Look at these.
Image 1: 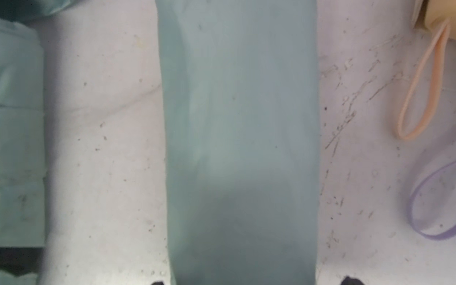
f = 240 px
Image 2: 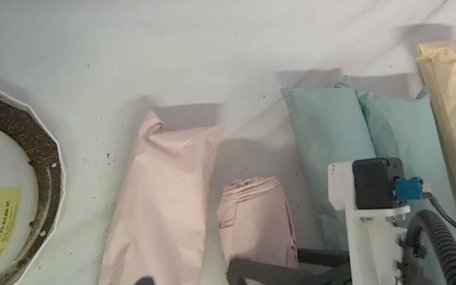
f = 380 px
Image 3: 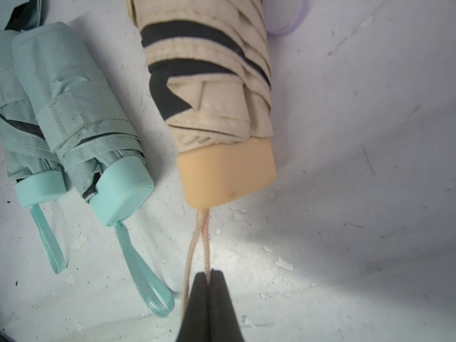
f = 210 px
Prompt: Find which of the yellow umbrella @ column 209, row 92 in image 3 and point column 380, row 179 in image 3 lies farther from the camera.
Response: Point column 380, row 179 in image 3 is the farther one.

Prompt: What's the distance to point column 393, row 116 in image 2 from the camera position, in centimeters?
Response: Roughly 34.4 centimetres from the viewpoint.

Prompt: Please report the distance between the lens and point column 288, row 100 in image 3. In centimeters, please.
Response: Approximately 11.8 centimetres.

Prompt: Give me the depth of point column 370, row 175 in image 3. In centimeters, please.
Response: Its depth is about 10.8 centimetres.

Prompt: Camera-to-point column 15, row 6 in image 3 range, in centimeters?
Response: It's about 17.6 centimetres away.

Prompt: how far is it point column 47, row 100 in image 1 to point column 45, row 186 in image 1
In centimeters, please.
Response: Looks like 4.1 centimetres.

